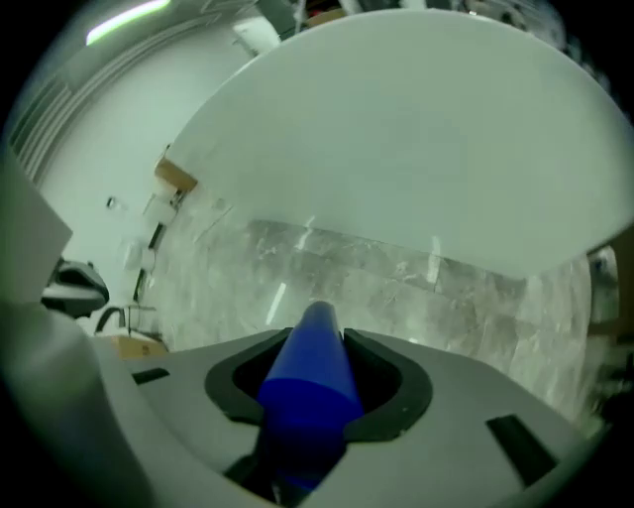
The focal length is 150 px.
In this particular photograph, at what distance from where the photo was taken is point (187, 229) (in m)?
1.226

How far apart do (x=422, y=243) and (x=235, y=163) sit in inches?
24.15

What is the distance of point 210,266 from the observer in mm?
848

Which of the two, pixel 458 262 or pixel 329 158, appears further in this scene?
pixel 458 262

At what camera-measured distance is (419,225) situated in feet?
1.132

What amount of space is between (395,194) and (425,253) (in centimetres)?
28.9

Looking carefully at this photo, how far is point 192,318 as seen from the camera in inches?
29.89

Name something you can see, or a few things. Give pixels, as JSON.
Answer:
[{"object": "blue bottle", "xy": [306, 392]}]

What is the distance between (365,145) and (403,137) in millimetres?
63

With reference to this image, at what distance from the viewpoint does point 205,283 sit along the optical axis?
81.3cm

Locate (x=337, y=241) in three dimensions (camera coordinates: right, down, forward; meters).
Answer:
(0.070, -0.055, 0.589)

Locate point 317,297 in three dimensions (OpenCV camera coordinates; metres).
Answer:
(-0.008, 0.153, 0.540)

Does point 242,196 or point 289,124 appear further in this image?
point 242,196

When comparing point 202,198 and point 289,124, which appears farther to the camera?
point 202,198

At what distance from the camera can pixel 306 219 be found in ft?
1.938

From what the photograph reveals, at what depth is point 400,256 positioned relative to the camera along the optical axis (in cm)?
48.4

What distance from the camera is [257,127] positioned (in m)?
0.227

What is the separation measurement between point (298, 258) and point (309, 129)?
478mm
